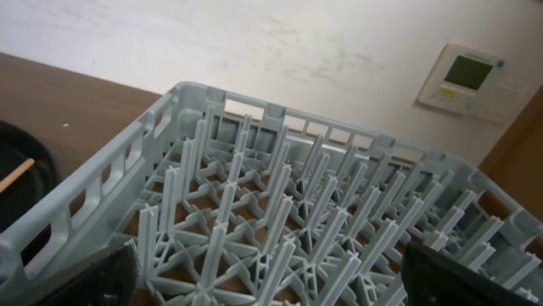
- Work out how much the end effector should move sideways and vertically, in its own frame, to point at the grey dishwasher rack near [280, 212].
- 1.0 centimetres to the right; 8.7 centimetres down
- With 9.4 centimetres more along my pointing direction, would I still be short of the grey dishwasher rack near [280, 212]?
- Yes
